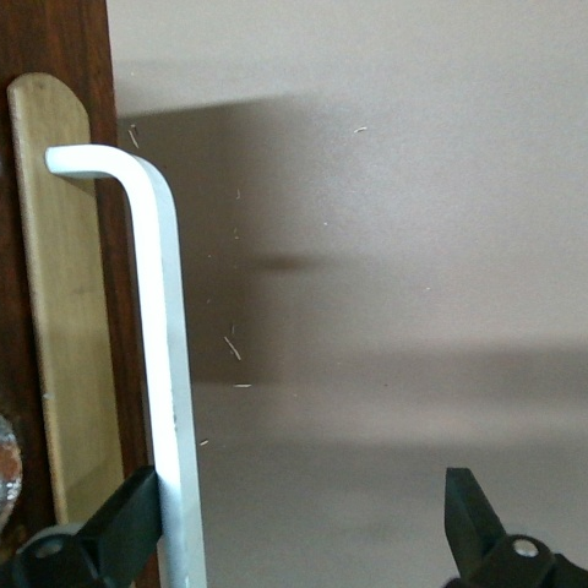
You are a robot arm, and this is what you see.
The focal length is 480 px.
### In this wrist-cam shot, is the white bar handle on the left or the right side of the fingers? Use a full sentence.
The lateral correction needed for the white bar handle is to the left.

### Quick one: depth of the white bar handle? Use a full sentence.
The camera's distance to the white bar handle comes out to 5.5 inches.

